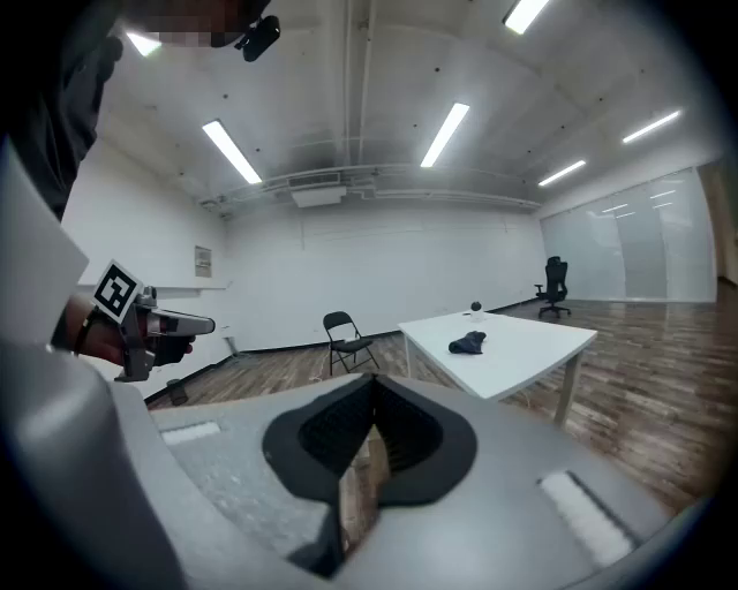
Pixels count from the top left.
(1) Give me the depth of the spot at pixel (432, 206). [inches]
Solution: about 129.1 inches
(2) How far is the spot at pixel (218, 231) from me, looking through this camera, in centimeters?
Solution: about 259.6 centimeters
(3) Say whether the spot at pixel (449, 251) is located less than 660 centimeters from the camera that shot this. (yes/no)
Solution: yes
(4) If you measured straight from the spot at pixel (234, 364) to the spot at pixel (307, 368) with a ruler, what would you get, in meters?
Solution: about 1.481 meters
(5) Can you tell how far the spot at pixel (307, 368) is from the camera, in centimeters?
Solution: about 225.4 centimeters
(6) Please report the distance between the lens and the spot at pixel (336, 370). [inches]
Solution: about 82.9 inches
